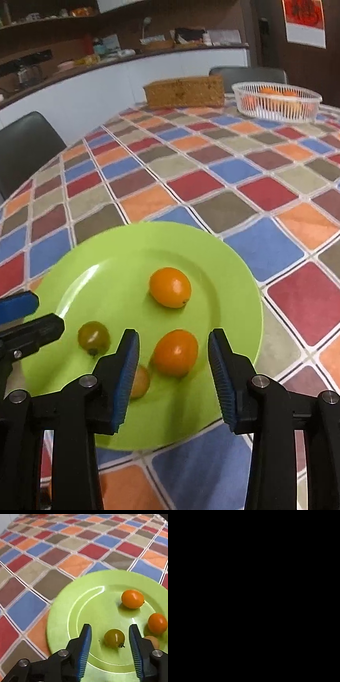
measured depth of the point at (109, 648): 0.182 meters.
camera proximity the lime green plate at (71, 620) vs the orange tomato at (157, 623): The orange tomato.
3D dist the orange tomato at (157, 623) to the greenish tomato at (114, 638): 0.067 meters.
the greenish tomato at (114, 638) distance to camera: 0.168 meters.
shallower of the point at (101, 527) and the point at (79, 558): The point at (79, 558).
